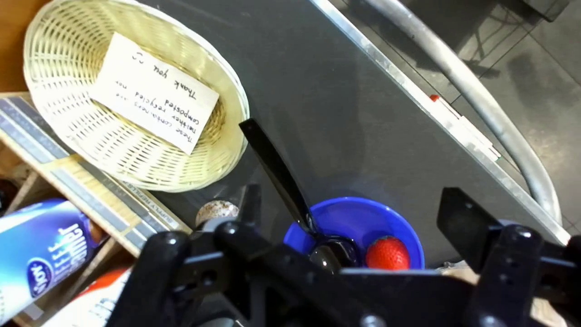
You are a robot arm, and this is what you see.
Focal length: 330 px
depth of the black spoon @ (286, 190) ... 13 in
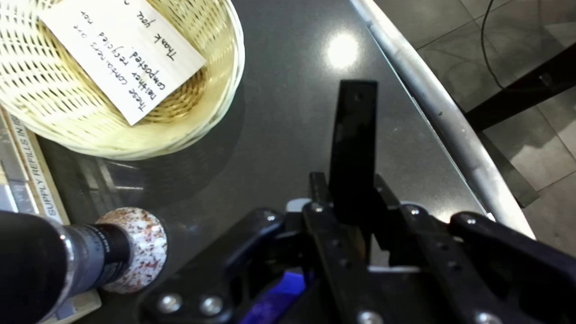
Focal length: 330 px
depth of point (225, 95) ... 9 in
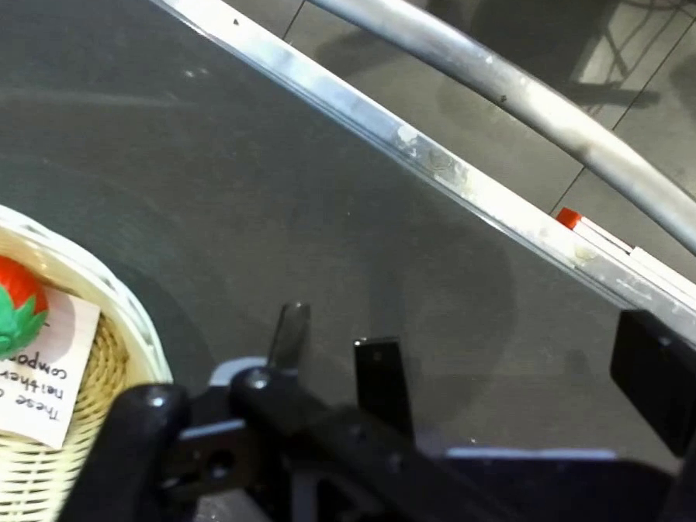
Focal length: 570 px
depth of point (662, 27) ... 41 in
